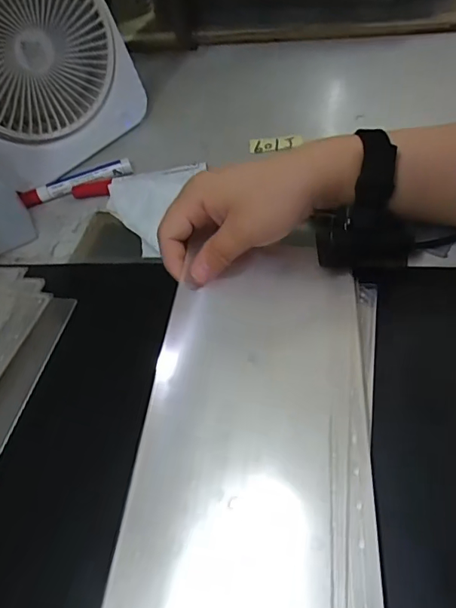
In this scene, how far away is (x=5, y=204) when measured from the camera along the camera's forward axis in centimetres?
48.3

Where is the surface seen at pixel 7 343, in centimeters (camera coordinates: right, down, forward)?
(-16.1, 2.8, 38.4)

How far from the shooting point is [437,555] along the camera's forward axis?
255 mm

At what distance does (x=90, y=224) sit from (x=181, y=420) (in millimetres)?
259

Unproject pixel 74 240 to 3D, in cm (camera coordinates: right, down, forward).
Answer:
(-14.6, -6.2, 48.5)

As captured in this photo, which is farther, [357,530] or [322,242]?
[322,242]

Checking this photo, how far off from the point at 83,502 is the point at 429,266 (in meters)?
0.477

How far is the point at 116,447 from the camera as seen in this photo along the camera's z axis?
623 millimetres

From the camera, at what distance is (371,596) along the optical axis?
0.803 ft

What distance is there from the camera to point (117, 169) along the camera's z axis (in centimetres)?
52.2

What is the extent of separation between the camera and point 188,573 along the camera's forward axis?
0.881ft

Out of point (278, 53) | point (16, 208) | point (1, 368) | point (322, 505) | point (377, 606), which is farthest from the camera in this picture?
point (278, 53)

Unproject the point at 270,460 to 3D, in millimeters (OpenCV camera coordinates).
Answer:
(26, 92, 294)

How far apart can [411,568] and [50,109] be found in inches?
20.10

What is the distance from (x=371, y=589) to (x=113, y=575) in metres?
0.131

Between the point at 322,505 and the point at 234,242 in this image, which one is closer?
the point at 322,505

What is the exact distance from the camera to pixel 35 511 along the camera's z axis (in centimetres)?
58.5

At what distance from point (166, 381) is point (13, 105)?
13.70 inches

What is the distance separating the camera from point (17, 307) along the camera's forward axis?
404 mm

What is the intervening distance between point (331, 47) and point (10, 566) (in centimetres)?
72.5

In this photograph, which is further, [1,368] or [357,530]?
[1,368]

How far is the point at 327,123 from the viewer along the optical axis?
1.734ft

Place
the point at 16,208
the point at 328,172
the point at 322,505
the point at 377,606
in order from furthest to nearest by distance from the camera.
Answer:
the point at 16,208, the point at 328,172, the point at 322,505, the point at 377,606
